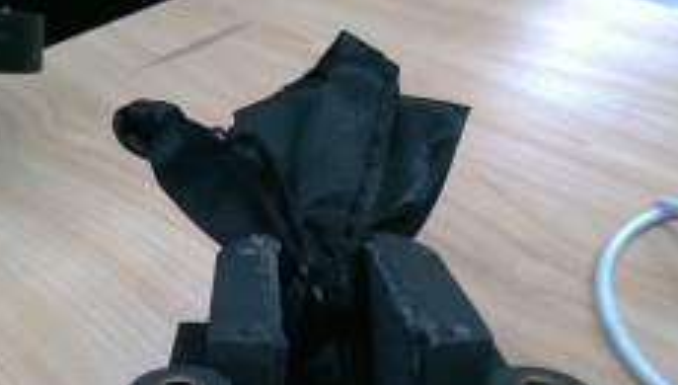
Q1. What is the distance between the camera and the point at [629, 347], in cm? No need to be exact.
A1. 22

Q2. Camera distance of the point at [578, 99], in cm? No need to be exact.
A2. 36

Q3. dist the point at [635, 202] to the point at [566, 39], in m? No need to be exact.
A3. 0.16

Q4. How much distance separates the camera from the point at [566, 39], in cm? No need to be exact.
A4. 41

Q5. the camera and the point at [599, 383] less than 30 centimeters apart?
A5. Yes

